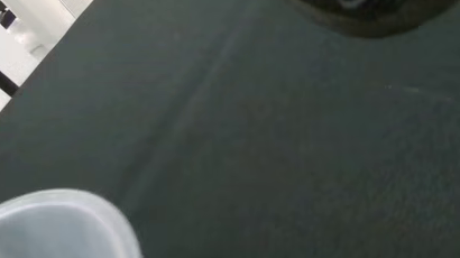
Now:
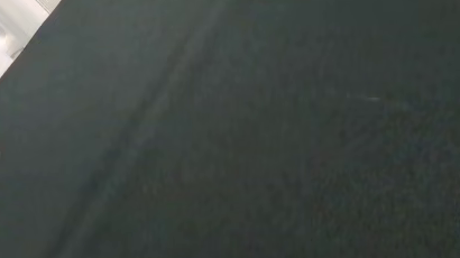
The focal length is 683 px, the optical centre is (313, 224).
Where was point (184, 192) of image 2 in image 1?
[225, 175]
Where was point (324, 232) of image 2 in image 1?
[367, 214]
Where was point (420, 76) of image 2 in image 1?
out of view
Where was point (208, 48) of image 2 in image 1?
[248, 40]
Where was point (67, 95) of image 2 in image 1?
[106, 83]
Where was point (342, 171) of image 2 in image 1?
[384, 156]
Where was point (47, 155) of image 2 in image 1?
[87, 139]
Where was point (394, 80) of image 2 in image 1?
[436, 72]
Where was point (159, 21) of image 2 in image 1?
[198, 14]
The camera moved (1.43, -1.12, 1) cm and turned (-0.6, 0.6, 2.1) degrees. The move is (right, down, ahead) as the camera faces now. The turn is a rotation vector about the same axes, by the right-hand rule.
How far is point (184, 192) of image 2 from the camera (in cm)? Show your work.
Same point in image 1: (225, 175)
Lens distortion: small
Corrected for the turn = (225, 175) rotated by (0.6, -0.6, -2.1) degrees = (216, 171)
Shift in x = 216 - 184 = 32 px
Pixels from centre = 216 - 313 = -97 px
Depth = (focal length · move right - pixels from centre · move ahead) / shift = (683 · 1.43 - (-97) · 1) / 32 = (976.69 - (-97)) / 32 = 1073.69 / 32 = 33.6 cm
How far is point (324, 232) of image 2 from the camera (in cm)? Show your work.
Same point in image 1: (367, 214)
Lens distortion: small
Corrected for the turn = (367, 214) rotated by (0.6, -0.6, -2.1) degrees = (359, 205)
Shift in x = 359 - 324 = 35 px
Pixels from centre = 359 - 313 = 46 px
Depth = (focal length · move right - pixels from centre · move ahead) / shift = (683 · 1.43 - 46 · 1) / 35 = (976.69 - 46) / 35 = 930.69 / 35 = 26.6 cm
